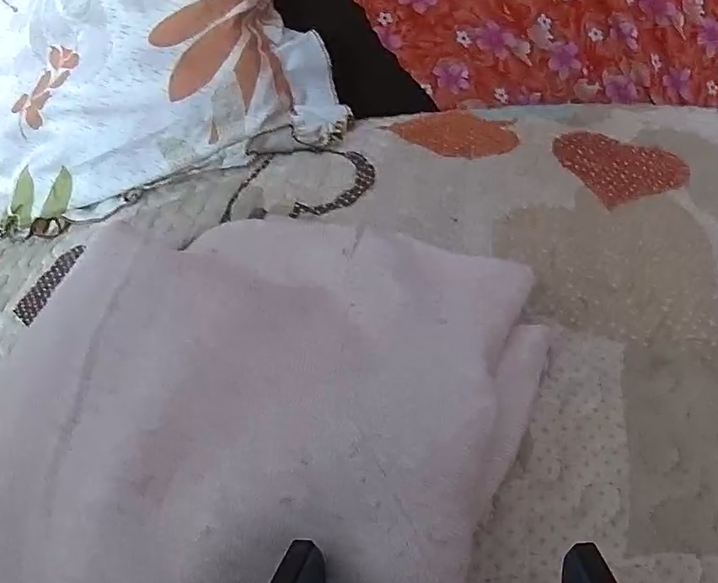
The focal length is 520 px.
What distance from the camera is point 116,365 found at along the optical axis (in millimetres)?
170

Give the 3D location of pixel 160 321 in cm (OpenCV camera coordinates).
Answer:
(-7.4, 0.8, 18.4)

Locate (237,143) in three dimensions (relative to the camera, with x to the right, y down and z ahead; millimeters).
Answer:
(-94, -116, 380)

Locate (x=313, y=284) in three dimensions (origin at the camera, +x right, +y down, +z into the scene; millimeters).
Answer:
(-19, -3, 215)

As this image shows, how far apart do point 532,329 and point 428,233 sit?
9.3cm

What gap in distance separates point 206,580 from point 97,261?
0.16 meters

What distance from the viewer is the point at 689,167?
278mm

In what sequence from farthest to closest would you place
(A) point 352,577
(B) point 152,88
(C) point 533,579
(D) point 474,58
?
1. (D) point 474,58
2. (B) point 152,88
3. (C) point 533,579
4. (A) point 352,577

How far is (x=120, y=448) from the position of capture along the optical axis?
0.14 m

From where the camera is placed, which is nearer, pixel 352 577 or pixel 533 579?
pixel 352 577

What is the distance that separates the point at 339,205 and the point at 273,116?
13.8 centimetres

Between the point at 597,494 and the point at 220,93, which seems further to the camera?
the point at 220,93

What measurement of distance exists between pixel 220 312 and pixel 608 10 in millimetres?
379

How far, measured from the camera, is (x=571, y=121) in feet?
1.14

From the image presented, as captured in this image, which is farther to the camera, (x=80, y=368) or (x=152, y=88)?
(x=152, y=88)

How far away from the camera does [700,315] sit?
19.4 centimetres

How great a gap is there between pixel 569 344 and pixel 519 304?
0.03m

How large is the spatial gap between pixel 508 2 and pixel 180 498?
0.41m

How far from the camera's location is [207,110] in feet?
1.22

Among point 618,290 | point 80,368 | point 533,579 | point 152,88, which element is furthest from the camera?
point 152,88

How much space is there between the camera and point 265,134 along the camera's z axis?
378 millimetres

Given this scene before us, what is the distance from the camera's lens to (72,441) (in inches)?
5.86

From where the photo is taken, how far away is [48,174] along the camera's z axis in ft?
1.28
